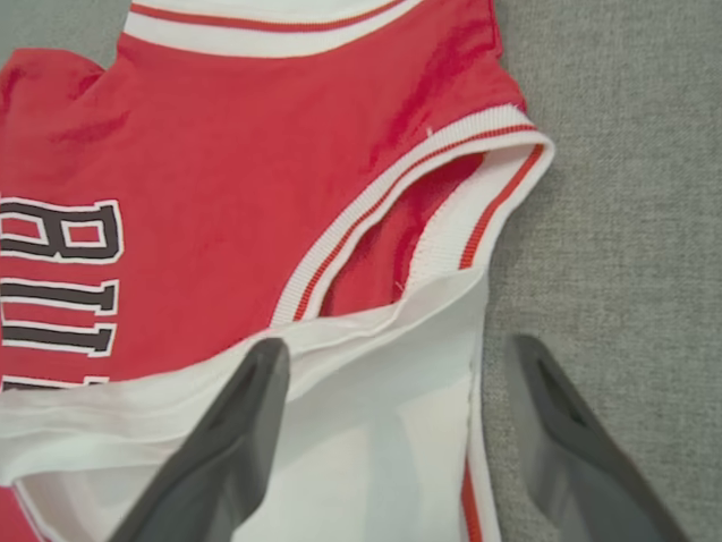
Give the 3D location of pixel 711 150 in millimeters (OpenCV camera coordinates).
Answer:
(88, -30, 140)

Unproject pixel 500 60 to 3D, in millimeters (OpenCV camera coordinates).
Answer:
(43, -65, 178)

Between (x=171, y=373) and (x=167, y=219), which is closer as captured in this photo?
(x=171, y=373)

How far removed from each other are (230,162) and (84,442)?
0.101 metres

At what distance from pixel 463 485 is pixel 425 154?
0.086m

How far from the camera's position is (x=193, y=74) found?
0.220m

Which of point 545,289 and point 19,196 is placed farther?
point 19,196

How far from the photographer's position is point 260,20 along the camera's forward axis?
0.210 meters

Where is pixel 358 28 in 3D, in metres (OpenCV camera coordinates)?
(-0.001, -0.081, 0.194)

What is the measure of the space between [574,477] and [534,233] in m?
0.087

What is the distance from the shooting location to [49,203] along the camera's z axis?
8.54 inches

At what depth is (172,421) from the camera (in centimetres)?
14.5

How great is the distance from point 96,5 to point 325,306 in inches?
9.75

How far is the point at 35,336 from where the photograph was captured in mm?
199

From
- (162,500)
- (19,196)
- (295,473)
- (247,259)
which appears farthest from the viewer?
(19,196)

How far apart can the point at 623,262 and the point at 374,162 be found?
75 mm

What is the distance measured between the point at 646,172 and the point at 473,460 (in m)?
0.086

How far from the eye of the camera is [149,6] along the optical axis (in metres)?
0.226

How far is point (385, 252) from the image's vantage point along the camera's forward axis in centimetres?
15.5

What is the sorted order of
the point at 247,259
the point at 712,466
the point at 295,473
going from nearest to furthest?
1. the point at 712,466
2. the point at 295,473
3. the point at 247,259

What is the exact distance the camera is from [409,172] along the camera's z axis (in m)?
0.152

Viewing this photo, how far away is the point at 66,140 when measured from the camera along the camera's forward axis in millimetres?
226
